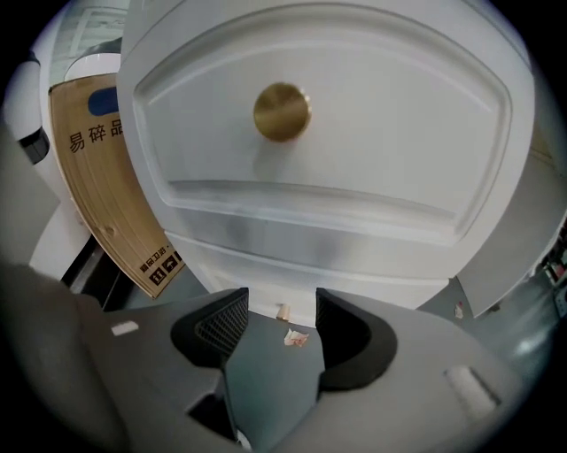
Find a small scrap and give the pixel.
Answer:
[297,335]

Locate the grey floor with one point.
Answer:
(266, 380)

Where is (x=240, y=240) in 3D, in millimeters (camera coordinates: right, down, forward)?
(-37, 14, 115)

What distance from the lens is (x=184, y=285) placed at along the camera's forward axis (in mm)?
389

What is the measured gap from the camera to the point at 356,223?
7.7cm

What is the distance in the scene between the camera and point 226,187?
0.086 m

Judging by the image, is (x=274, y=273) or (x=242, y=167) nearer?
(x=242, y=167)

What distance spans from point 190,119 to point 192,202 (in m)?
0.066

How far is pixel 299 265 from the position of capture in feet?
0.378

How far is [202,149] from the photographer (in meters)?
0.072

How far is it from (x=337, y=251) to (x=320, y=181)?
55 mm

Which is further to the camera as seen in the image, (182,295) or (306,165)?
(182,295)

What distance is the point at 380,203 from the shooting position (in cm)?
6.5

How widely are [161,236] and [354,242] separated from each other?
0.521 meters

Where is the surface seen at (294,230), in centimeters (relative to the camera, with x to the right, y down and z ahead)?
(0.9, 0.4, 9.3)

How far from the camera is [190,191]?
98 mm

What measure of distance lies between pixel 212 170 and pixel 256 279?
0.419 ft

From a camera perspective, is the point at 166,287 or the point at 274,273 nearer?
the point at 274,273

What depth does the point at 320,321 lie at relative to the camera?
84mm
